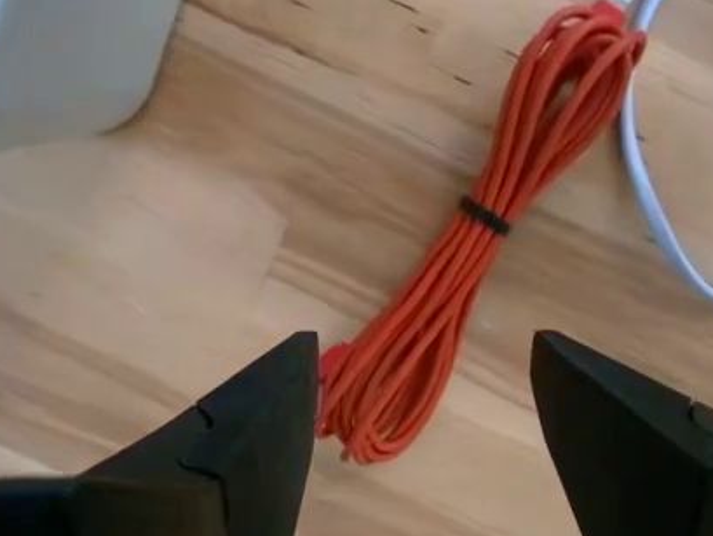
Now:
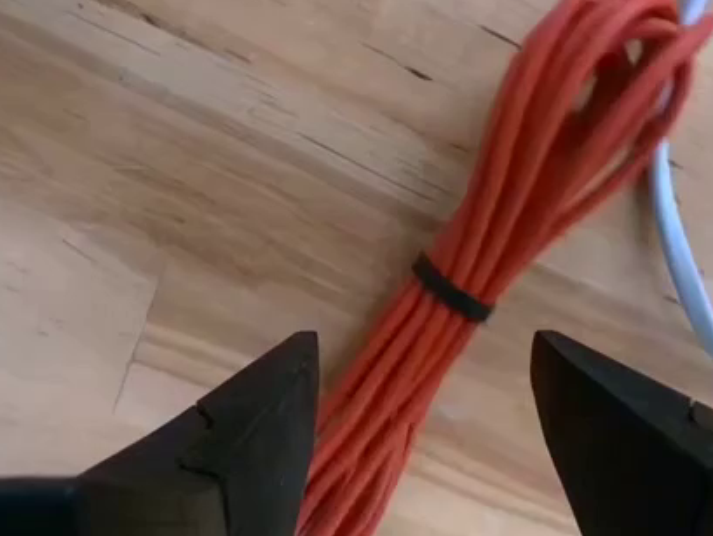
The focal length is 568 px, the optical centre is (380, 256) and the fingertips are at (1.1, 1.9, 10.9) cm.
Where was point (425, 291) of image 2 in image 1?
[464, 219]
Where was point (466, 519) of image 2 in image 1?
[498, 414]
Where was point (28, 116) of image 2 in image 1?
[222, 111]
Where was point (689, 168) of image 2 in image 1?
[651, 140]
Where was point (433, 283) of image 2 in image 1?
[471, 210]
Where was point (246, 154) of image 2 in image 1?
[352, 134]
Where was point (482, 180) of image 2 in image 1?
[499, 141]
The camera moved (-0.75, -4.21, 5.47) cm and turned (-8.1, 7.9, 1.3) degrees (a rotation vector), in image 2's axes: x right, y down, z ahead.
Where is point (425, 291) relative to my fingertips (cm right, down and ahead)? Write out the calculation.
In image 1: (464, 219)
Lens distortion: small
With the camera's turn undone = (464, 219) rotated by (8.1, -7.9, -1.3) degrees = (384, 137)
Disparity in y = 137 - 291 = -154 px
Pixels from centre = 137 - 256 = -119 px
Depth = (focal length * move down - pixels from centre * move ahead) / disparity = (568 * (-4.21) - (-119) * 5.47) / (-154) = (-2391.28 - (-650.93)) / (-154) = -1740.35 / (-154) = 11.3 cm
Right of the camera = (x - centre x) * depth / focal length = (425 - 380) * 11.3 / 568 = 0.9 cm
Down from the camera = (y - centre y) * depth / focal length = (291 - 256) * 11.3 / 568 = 0.7 cm
Offset = (right, down, depth) - fingertips = (0.9, 0.7, 11.3) - (1.1, 1.9, 10.9) = (-0.2, -1.2, 0.4) cm
Between the fingers? maybe
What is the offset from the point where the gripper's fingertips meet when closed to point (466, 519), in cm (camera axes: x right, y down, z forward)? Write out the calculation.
In image 1: (498, 414)
Lens distortion: small
With the camera's turn undone = (498, 414) rotated by (8.1, -7.9, -1.3) degrees = (418, 326)
Disparity in y = 326 - 519 = -193 px
Pixels from centre = 326 - 256 = 70 px
Depth = (focal length * move down - pixels from centre * move ahead) / disparity = (568 * (-4.21) - 70 * 5.47) / (-193) = (-2391.28 - 382.9) / (-193) = -2774.18 / (-193) = 14.4 cm
Right of the camera = (x - centre x) * depth / focal length = (466 - 380) * 14.4 / 568 = 2.2 cm
Down from the camera = (y - centre y) * depth / focal length = (519 - 256) * 14.4 / 568 = 6.7 cm
Offset = (right, down, depth) - fingertips = (2.2, 6.7, 14.4) - (1.1, 1.9, 10.9) = (1.1, 4.8, 3.5) cm
Between the fingers? no
